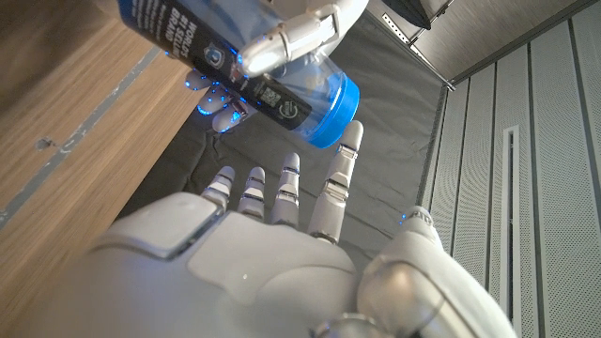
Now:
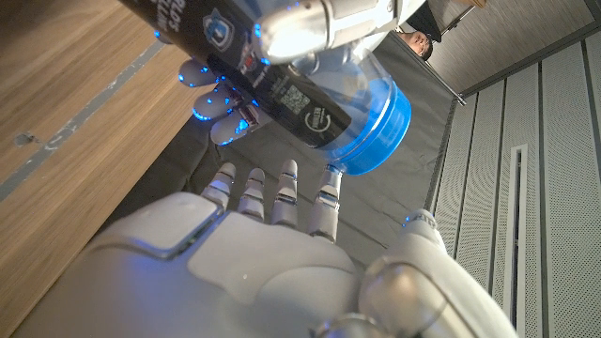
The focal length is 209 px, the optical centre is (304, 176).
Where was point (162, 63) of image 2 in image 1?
[159, 68]
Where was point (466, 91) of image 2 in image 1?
[457, 77]
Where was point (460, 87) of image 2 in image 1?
[452, 74]
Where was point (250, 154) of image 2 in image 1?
[247, 151]
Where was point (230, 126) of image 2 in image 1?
[226, 117]
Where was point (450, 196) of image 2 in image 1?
[446, 181]
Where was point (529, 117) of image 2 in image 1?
[519, 99]
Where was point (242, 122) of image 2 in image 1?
[235, 114]
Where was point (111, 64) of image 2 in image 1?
[114, 72]
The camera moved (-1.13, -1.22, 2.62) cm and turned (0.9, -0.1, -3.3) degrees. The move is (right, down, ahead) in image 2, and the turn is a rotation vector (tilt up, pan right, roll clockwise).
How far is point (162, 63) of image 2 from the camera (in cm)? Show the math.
Same point in image 1: (159, 68)
Lens distortion: small, but non-square pixels can throw off triangulation
Estimated depth ≈ 30.8 cm
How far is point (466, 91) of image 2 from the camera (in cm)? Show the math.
Same point in image 1: (457, 77)
Lens distortion: small, but non-square pixels can throw off triangulation
Estimated depth ≈ 185.4 cm
